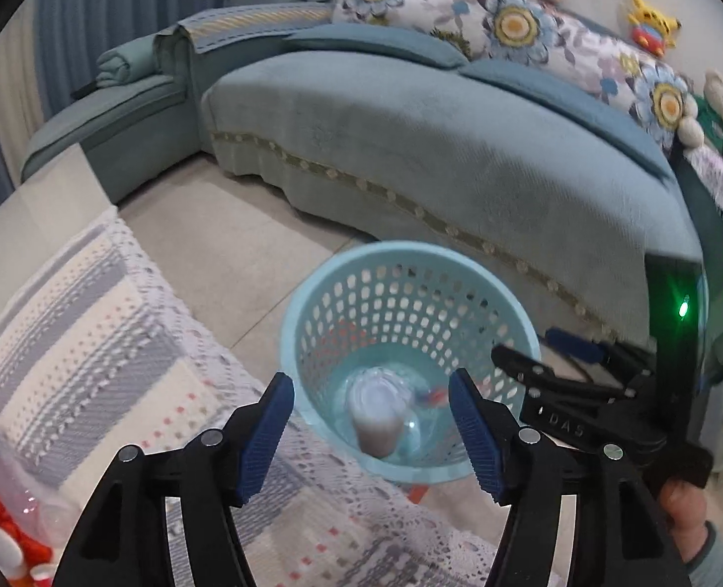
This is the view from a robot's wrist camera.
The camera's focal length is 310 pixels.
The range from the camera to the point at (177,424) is 159 mm.
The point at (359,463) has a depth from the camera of 163 mm.
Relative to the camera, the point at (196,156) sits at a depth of 1142 mm.
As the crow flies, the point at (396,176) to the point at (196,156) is 1048 mm.
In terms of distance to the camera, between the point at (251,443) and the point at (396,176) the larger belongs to the point at (396,176).
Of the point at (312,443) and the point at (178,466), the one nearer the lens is the point at (178,466).
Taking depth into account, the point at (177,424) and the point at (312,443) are 91 mm apart.
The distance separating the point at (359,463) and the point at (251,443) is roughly 110 mm.
